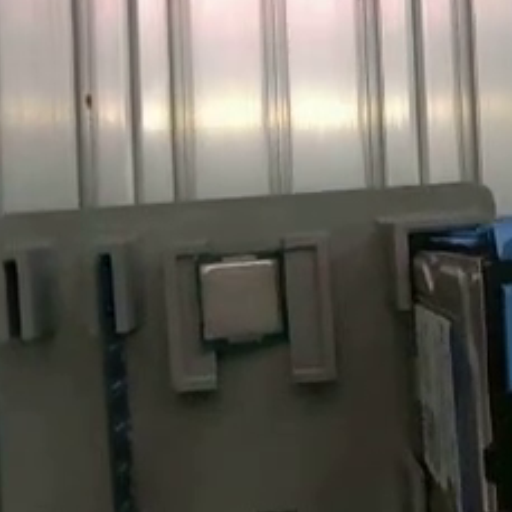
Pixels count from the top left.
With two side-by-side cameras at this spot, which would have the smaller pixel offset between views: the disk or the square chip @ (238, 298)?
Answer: the square chip
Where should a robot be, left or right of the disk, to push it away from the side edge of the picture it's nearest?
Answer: right
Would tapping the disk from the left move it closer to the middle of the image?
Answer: no
